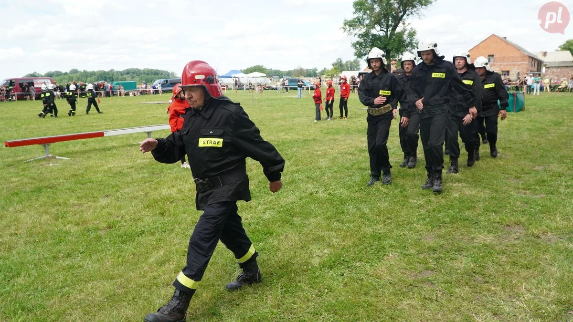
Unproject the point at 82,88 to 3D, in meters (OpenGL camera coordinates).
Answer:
(-19.93, 7.15, -39.12)

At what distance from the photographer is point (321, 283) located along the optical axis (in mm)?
3826

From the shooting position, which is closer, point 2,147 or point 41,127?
point 2,147

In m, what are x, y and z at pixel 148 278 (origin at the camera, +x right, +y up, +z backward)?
(-1.41, -1.19, -4.07)

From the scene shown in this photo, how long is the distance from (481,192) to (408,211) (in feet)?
5.06

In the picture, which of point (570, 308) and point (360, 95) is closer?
point (570, 308)

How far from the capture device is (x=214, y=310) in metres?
3.46

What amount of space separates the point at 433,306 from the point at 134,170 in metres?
7.48

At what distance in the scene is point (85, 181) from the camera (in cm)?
816

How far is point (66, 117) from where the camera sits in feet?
71.4

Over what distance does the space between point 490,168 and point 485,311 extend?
5324 millimetres

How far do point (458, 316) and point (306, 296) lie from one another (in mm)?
1266

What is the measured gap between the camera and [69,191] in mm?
7477

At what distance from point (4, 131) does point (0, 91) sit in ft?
88.7

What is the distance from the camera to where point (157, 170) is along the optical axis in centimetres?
898

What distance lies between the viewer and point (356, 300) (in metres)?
3.49

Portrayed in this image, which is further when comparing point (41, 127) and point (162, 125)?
point (41, 127)

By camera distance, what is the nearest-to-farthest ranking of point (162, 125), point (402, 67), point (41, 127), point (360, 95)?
point (360, 95) → point (402, 67) → point (162, 125) → point (41, 127)

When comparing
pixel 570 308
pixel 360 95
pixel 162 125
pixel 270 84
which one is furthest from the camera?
pixel 270 84

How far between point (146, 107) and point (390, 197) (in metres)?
24.0

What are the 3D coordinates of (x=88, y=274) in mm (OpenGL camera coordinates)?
(-2090, -1200, -4223)

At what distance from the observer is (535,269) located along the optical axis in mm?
3838

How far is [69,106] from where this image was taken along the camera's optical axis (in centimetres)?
2902
